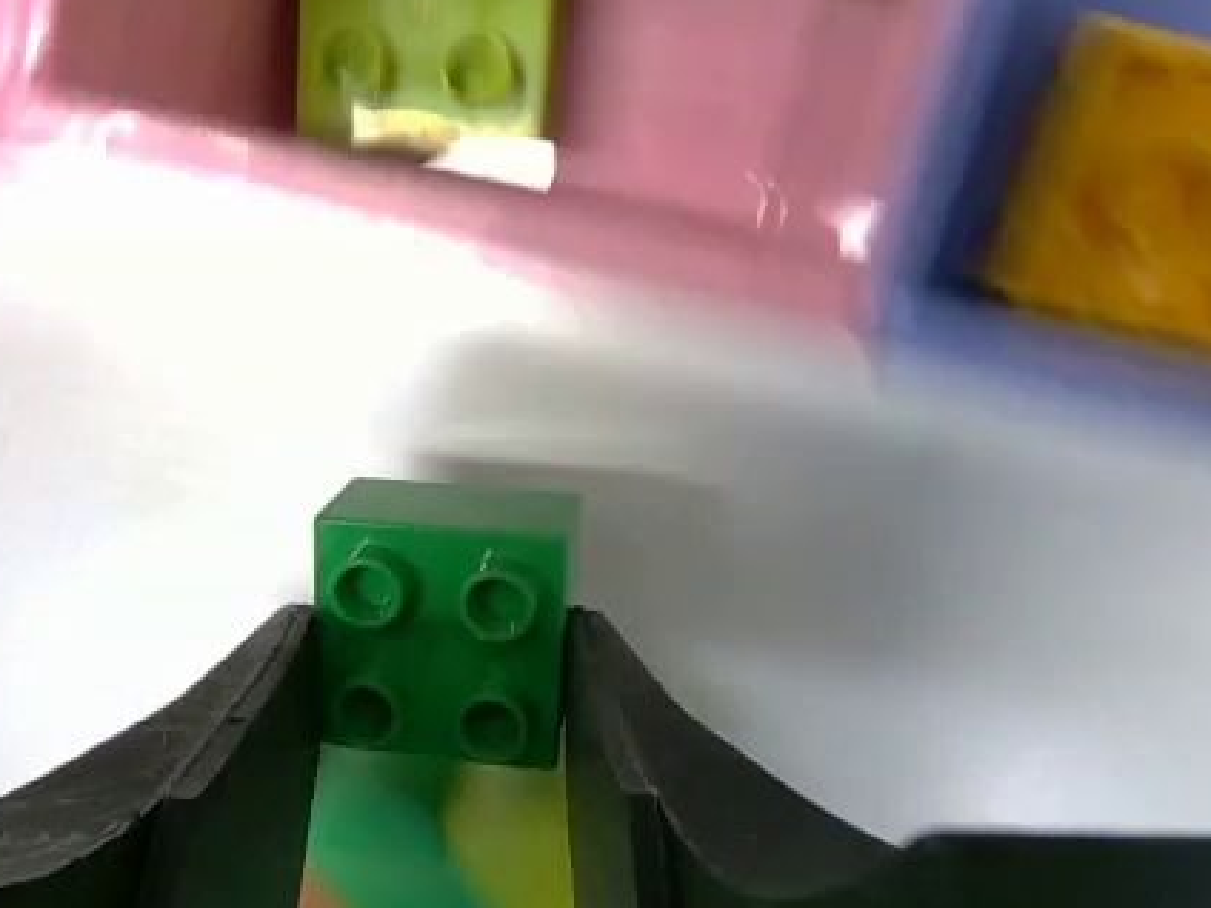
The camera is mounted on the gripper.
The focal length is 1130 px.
Looking at the picture, what's the actual width of the green square lego seen at x=438, y=575? Give it in mm. No need to be exact. Just the number.
31

How far from the camera would you say the green square lego seen at x=438, y=575 is? Give it in mm. No need to be exact. Just the number.
137

